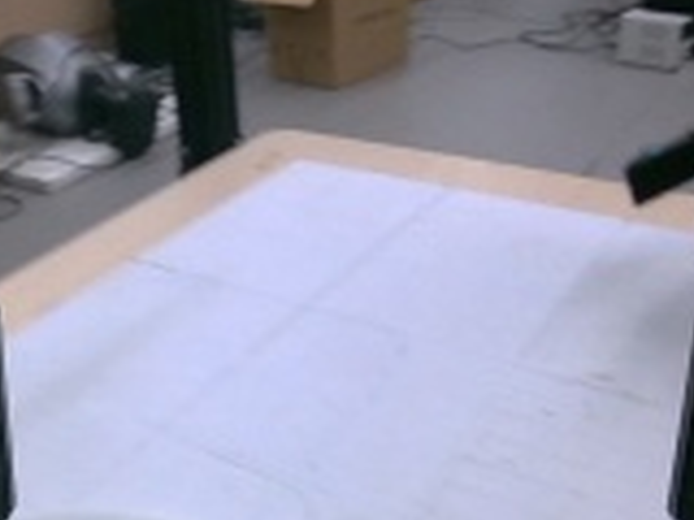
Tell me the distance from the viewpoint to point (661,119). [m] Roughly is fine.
About 2.8 m
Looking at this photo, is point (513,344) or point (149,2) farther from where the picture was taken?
Point (149,2)
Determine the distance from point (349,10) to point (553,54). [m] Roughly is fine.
About 0.8 m
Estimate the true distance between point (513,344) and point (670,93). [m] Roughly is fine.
About 2.7 m
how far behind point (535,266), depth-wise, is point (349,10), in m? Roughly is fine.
About 2.5 m
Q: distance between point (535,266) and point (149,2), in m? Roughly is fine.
About 3.0 m
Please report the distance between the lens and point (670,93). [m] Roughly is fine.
About 3.0 m
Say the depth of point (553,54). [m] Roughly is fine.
About 3.4 m
